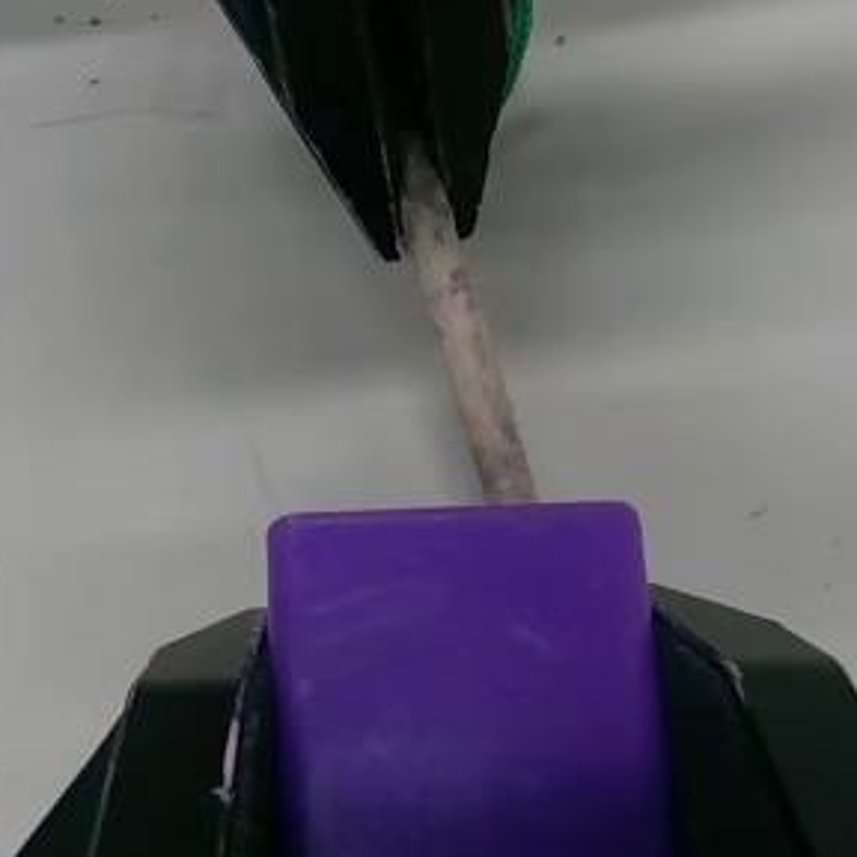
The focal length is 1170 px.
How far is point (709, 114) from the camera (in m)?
0.133
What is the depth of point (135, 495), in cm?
11.6
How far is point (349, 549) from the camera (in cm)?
8.6
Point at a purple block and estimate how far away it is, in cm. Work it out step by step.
Pixel: (465, 709)
Edges: (278, 716), (655, 688)
Size in pixels = √((655 - 278)² + (716 - 688)²) = 378 px
Real size ≈ 2.6 cm
Distance = focal length · real size / size in pixels = 1170 · 2.6 / 378 = 8.0 cm
